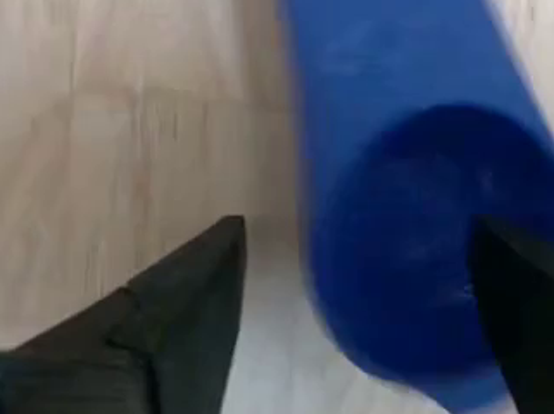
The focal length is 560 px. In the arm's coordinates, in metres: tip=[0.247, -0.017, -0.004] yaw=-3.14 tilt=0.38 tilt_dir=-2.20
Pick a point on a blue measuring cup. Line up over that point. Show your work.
Blue measuring cup: pixel (411, 156)
Where the gripper would land: (354, 236)
Gap right in the picture: about 0.008 m
Gap up in the picture: about 0.016 m
Picture right, in the arm's axes = (cos(yaw), sin(yaw)) = (cos(-3.14), sin(-3.14)) = (-1.000, -0.002)
Picture up, in the arm's axes = (-sin(yaw), cos(yaw)) = (0.002, -1.000)
Move = gap right * picture right + gap up * picture up = 0.008 * (-1.000, -0.002) + 0.016 * (0.002, -1.000) = (-0.008, -0.016) m
Goal = tip + move = (0.247, -0.017) + (-0.008, -0.016) = (0.239, -0.033) m
Length of the move = sqrt((-0.008)^2 + (-0.016)^2) = 0.018 m
Already lined up (within 0.02 m)? 0.018 < 0.02, so yes
